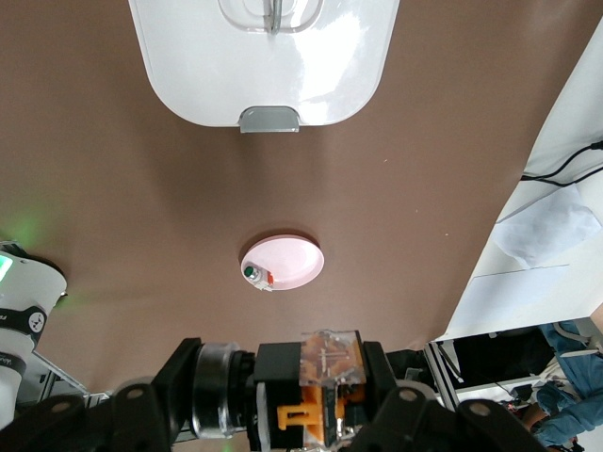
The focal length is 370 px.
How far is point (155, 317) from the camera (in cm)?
90.4
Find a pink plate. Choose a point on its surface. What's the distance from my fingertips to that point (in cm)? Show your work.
Where the fingertips would meet: at (281, 368), depth ≈ 16.4 cm
Pink plate: at (292, 258), depth ≈ 79.5 cm
Forward = object depth - fingertip depth = 79.5 - 16.4 = 63.1 cm
Right of the fingertips ≈ -1.6 cm
Down from the fingertips ≈ 0.0 cm
Total distance = sqrt(forward^2 + right^2 + down^2) = sqrt(63.1^2 + (-1.6)^2 + 0.0^2) = 63.1 cm
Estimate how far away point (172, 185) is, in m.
0.620
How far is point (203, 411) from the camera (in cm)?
12.4
